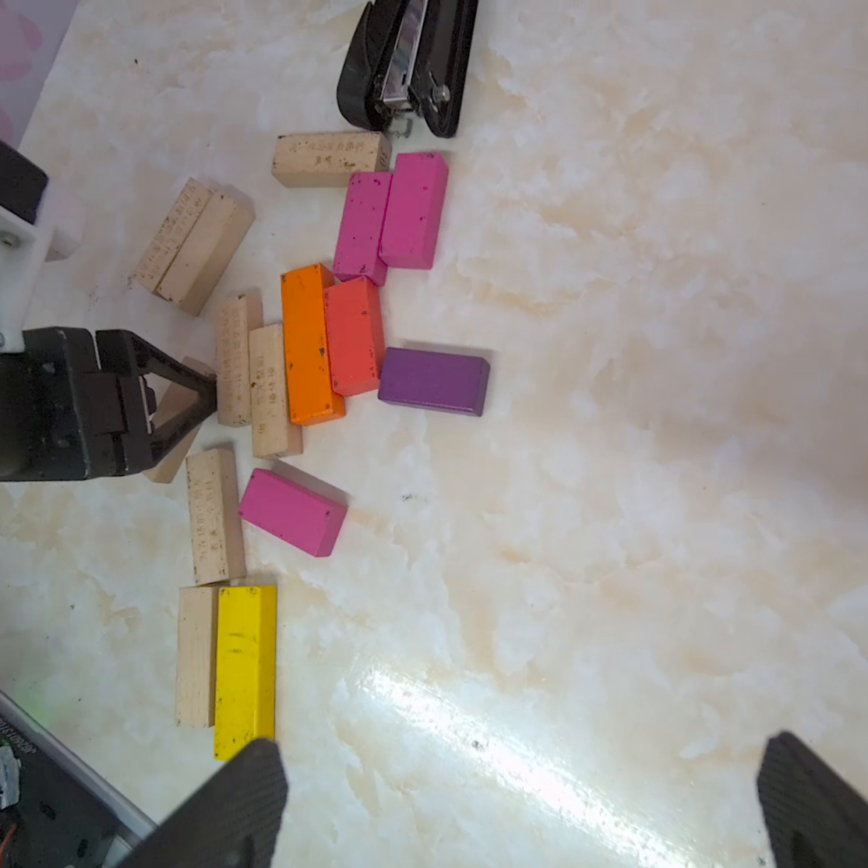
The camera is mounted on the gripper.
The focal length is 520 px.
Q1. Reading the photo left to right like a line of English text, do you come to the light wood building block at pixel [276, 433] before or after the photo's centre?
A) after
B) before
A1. B

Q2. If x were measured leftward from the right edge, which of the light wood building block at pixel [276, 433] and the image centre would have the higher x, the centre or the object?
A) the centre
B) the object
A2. B

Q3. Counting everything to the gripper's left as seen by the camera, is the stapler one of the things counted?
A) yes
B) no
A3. A

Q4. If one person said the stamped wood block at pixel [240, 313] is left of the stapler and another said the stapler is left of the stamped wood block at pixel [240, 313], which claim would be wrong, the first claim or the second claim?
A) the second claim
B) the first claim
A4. A

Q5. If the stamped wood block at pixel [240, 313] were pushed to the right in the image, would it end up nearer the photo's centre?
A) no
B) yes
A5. B

